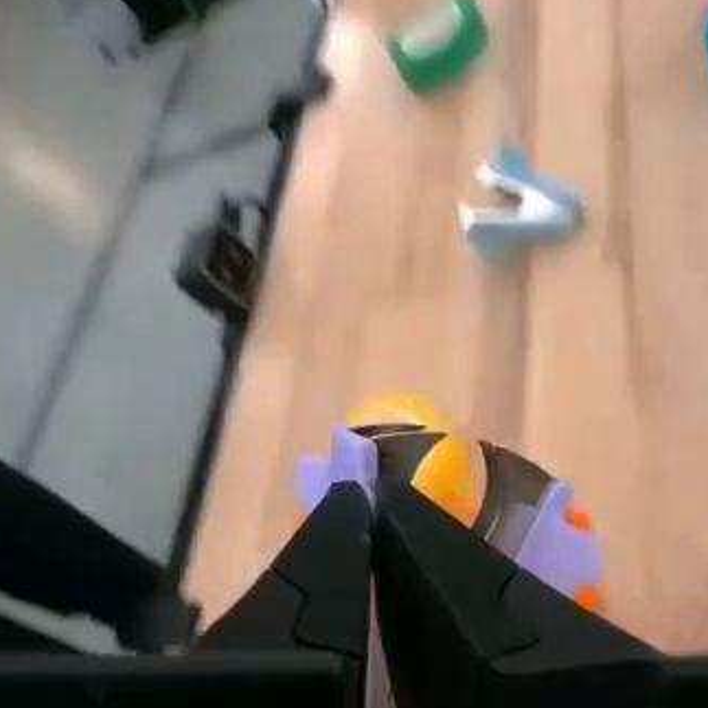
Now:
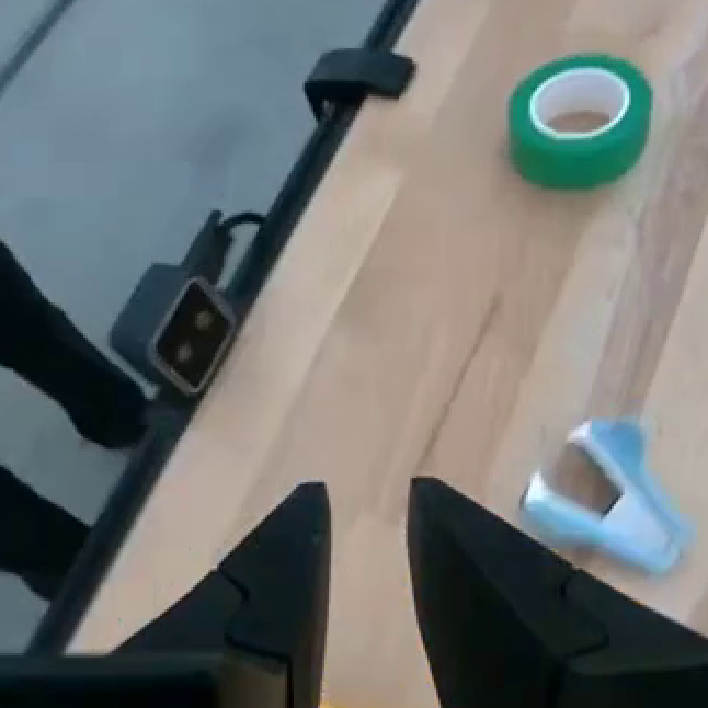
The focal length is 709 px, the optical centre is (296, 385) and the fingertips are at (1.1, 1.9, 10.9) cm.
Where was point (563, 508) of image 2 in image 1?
[487, 219]
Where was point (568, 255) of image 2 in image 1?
[461, 111]
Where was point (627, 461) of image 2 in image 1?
[521, 172]
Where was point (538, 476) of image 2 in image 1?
[467, 207]
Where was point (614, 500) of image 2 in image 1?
[521, 199]
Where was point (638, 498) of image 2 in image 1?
[536, 191]
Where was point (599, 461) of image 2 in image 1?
[504, 186]
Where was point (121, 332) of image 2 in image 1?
[182, 271]
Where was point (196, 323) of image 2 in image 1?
[230, 255]
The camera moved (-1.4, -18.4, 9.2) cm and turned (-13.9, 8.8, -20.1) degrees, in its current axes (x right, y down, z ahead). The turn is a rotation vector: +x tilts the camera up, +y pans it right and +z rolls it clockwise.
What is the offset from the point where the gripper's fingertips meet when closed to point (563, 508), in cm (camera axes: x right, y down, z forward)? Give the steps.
Same point in image 1: (487, 219)
Lens distortion: small
Corrected for the turn = (487, 219) rotated by (13.9, -8.8, 20.1) degrees = (463, 99)
Disparity in y = 99 - 508 = -409 px
Pixels from centre = 99 - 385 = -286 px
Depth = (focal length * move down - pixels from centre * move ahead) / disparity = (709 * (-18.4) - (-286) * 9.2) / (-409) = (-13045.6 - (-2631.2)) / (-409) = -10414.4 / (-409) = 25.5 cm
Right of the camera = (x - centre x) * depth / focal length = (563 - 296) * 25.5 / 709 = 9.6 cm
Down from the camera = (y - centre y) * depth / focal length = (508 - 385) * 25.5 / 709 = 4.4 cm
Offset = (right, down, depth) - fingertips = (9.6, 4.4, 25.5) - (1.1, 1.9, 10.9) = (8.5, 2.5, 14.6) cm
Would closing now pinch that exact spot? no
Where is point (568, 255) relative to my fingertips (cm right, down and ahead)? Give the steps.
Same point in image 1: (461, 111)
Lens distortion: small
Corrected for the turn = (461, 111) rotated by (13.9, -8.8, 20.1) degrees = (486, -28)
Disparity in y = -28 - 255 = -283 px
Pixels from centre = -28 - 385 = -413 px
Depth = (focal length * move down - pixels from centre * move ahead) / disparity = (709 * (-18.4) - (-413) * 9.2) / (-283) = (-13045.6 - (-3799.6)) / (-283) = -9246 / (-283) = 32.7 cm
Right of the camera = (x - centre x) * depth / focal length = (568 - 296) * 32.7 / 709 = 12.5 cm
Down from the camera = (y - centre y) * depth / focal length = (255 - 385) * 32.7 / 709 = -6.0 cm
Offset = (right, down, depth) - fingertips = (12.5, -6.0, 32.7) - (1.1, 1.9, 10.9) = (11.4, -7.9, 21.8) cm
Would closing now pinch that exact spot? no
